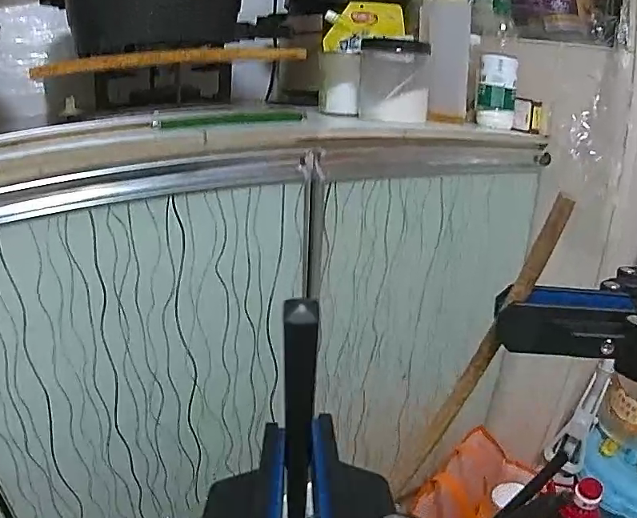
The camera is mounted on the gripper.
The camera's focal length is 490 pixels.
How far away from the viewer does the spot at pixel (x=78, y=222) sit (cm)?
~45.4 centimeters

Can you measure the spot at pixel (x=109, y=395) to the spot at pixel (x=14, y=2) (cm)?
~81.9 centimeters

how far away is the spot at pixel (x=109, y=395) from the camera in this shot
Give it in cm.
~53.0 centimeters

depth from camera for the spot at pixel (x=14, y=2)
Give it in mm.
~763 millimeters

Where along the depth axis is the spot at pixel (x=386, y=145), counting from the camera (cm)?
~59.6 centimeters

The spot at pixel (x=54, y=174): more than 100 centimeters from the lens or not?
no

